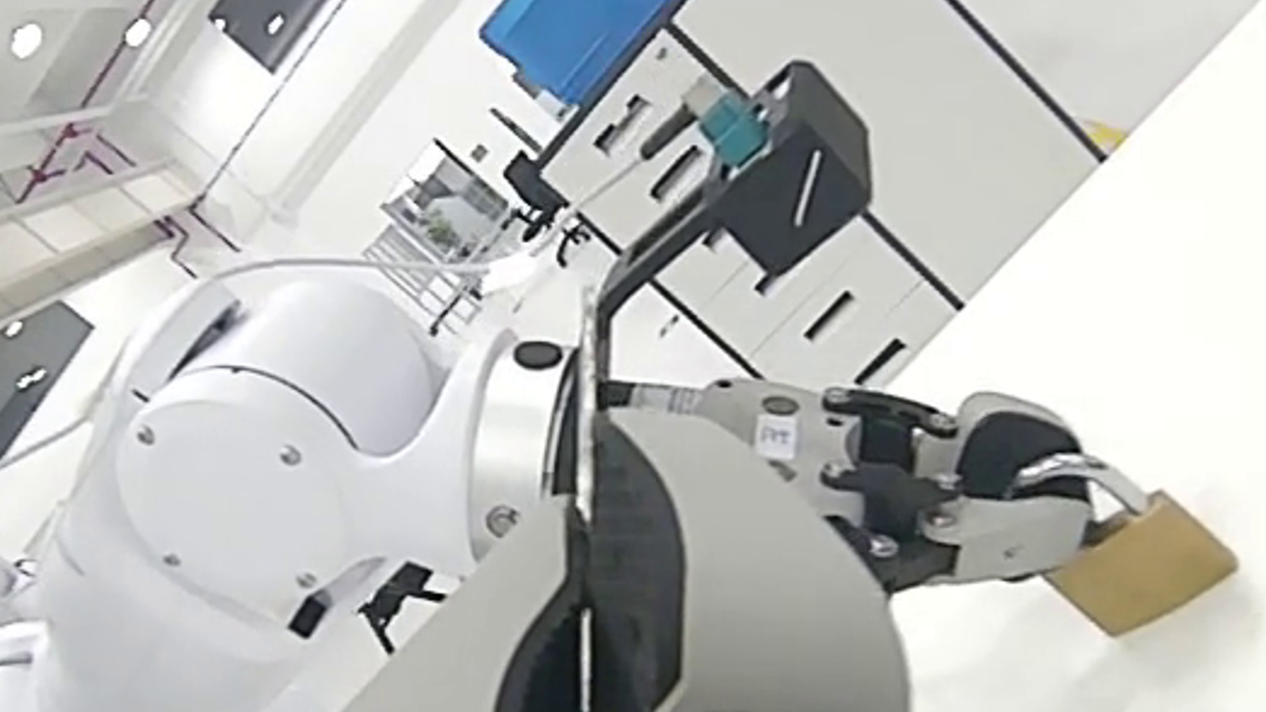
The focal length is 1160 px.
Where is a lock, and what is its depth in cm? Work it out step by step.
Pixel: (1153, 567)
Endpoints: (1081, 612), (1205, 529)
Size in pixels = √((1205 - 1081)² + (612 - 529)²) = 149 px
True size ≈ 4.3 cm
Depth = focal length · true size / size in pixels = 1160 · 4.3 / 149 = 33.5 cm
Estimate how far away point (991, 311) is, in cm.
58.4
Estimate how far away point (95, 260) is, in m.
6.083
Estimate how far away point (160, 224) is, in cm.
614.8
